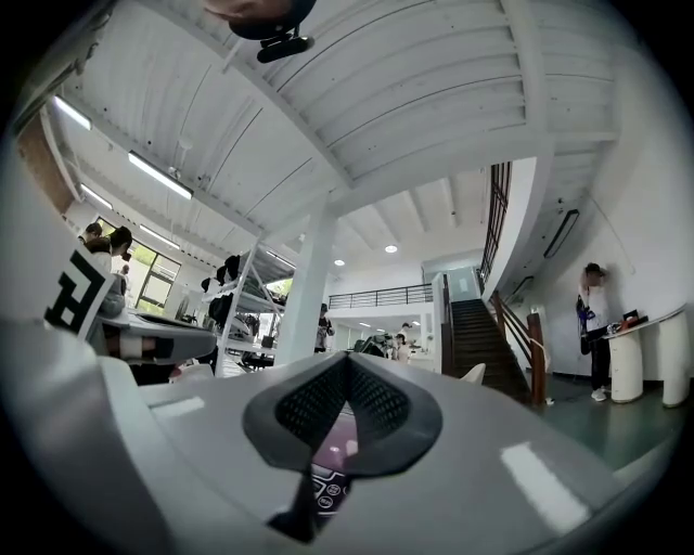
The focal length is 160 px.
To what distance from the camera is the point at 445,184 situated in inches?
171.75

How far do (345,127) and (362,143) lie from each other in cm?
22.8

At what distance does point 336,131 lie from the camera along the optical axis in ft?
4.09

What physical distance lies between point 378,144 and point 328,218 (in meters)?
0.95

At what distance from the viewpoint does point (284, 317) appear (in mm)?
1348

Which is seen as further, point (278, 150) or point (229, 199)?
point (229, 199)

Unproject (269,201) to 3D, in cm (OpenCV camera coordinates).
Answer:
(-119.3, -104.0, 211.0)

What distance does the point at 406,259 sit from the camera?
270.13 inches

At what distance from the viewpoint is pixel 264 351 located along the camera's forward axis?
4.106 feet

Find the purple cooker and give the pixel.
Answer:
[331,446]

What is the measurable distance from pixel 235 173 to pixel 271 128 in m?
0.87

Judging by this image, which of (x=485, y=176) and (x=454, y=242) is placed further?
(x=454, y=242)

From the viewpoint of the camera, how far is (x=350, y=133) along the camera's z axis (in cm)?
125.8

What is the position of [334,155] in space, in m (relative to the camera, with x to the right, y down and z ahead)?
(-0.178, -1.221, 1.480)

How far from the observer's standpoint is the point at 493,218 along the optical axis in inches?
110.01

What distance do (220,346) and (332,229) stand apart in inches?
61.31

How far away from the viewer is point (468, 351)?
9.336ft

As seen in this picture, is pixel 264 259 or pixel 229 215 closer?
pixel 264 259
